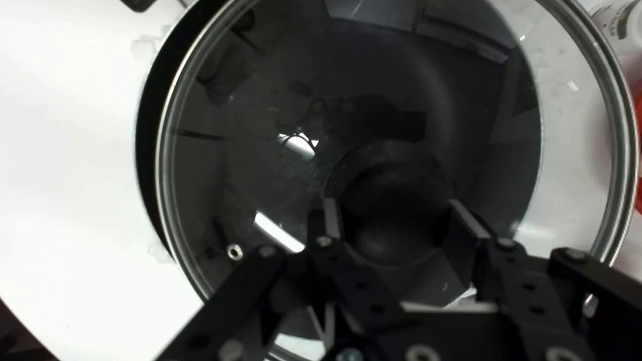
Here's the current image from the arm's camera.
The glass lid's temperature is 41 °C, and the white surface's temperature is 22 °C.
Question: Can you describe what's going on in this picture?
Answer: A black gripper reaches in from the bottom over a round, clear glass lid with a metal rim. Beneath the lid is something dark and round, resting on a white surface. Parts of a white object and something red show at the right edge.

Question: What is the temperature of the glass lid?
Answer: 41 °C.

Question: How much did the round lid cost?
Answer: The photo can't tell me that.

Question: Let me know the depth of pixel [342, 234]. Report lengths in meters.
Answer: 0.135 metres.

Question: Say the depth of pixel [357, 270]. Report lengths in meters.
Answer: 0.103 metres.

Question: How far would I have to move to get from pixel [357, 270] to pixel [130, 112] in a straight line, in meters?
Answer: 0.310 metres.

Question: Which is nearer in depth, pixel [15, 112] or the point at [388, 206]?
Answer: The point at [388, 206].

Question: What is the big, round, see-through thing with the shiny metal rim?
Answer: A glass lid.

